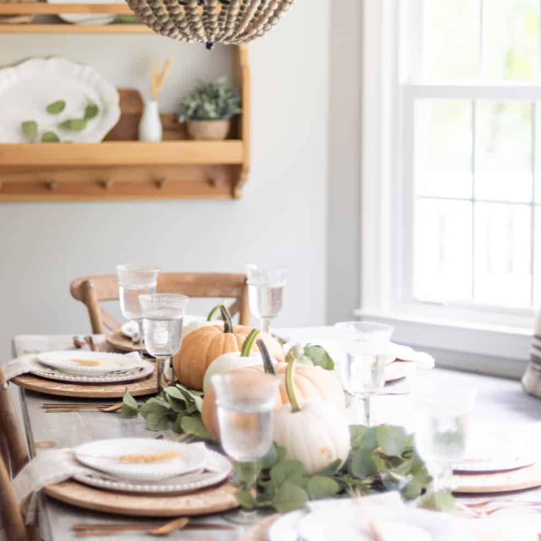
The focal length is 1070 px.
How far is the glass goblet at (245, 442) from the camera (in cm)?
144.5
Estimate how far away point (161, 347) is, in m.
2.029
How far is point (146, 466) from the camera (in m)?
1.595
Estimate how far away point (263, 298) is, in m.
2.346
